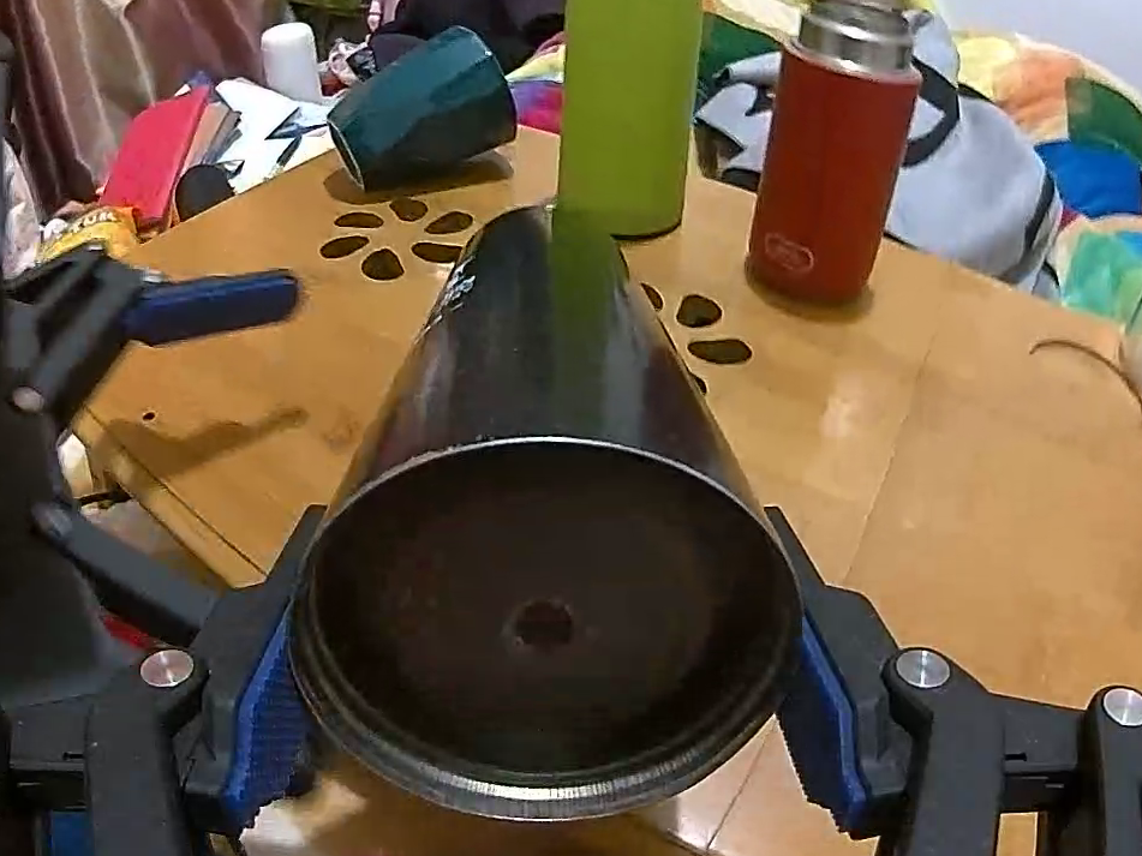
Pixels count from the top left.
[request] Is the green bottle at x=632, y=58 or the tall black cup at x=542, y=502 the nearer one?
[reply] The tall black cup.
[request] Please tell me how long the dark teal cup at x=422, y=118 is. No need to be exact. Spell it out.
[reply] Nine centimetres.
[request] How far from the camera would you say the wooden table at x=974, y=454 is? No need to be exact. Spell it out.
[reply] Twenty-four centimetres.
[request] Tell me the distance from the viewpoint to the red flask at x=836, y=166. No need to be exact. Spell it out.
[reply] Twenty-seven centimetres.
